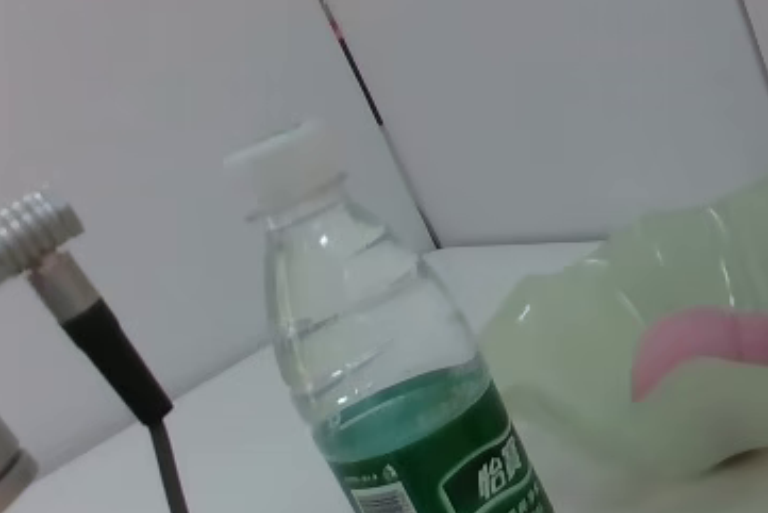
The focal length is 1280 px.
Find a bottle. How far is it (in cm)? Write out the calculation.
Pixel: (415, 465)
Edge pixels: (310, 428), (480, 351)
Apparent size = √((480 - 310)² + (428 - 351)²) = 187 px
Real size ≈ 5.8 cm
Depth = focal length · real size / apparent size = 1280 · 5.8 / 187 = 39.7 cm
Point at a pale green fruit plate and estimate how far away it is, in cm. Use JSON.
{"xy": [586, 316], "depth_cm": 57.9}
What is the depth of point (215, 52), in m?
0.90
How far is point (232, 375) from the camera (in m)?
0.88
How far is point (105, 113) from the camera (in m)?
0.86
